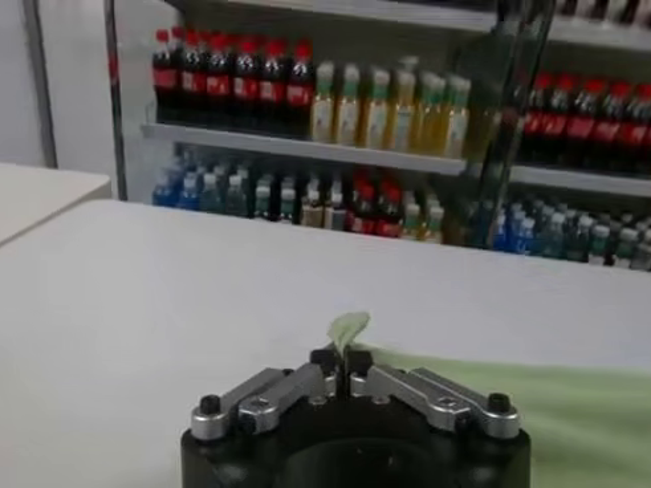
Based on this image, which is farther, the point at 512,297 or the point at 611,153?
the point at 611,153

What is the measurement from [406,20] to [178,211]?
3.039 ft

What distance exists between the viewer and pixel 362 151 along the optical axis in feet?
3.885

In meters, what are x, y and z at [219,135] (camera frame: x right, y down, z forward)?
(-0.286, -0.290, 1.171)

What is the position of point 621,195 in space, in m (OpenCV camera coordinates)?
(0.990, -0.162, 1.484)

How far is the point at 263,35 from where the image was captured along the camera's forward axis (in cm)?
138.9

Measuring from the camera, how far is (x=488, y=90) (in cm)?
112.5

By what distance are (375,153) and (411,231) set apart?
0.260 meters

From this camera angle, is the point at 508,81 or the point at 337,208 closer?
the point at 508,81

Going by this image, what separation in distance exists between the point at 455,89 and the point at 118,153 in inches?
35.58

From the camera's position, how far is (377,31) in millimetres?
1389

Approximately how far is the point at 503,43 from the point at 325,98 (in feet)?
1.487

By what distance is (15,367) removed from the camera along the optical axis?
0.706 ft

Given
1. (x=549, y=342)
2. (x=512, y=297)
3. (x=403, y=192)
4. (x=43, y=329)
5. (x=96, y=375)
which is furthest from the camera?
(x=403, y=192)

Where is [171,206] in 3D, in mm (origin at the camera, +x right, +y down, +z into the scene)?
(-452, -111, 1273)

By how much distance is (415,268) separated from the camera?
37.9 cm

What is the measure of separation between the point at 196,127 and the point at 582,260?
3.872 feet

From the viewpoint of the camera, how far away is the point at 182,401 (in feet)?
0.692

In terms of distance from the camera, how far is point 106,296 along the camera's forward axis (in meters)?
0.284

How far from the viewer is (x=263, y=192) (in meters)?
1.263

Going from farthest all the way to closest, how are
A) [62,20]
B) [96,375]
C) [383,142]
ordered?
[62,20]
[383,142]
[96,375]

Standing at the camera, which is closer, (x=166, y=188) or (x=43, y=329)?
(x=43, y=329)

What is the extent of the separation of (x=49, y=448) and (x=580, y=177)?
1.316 meters
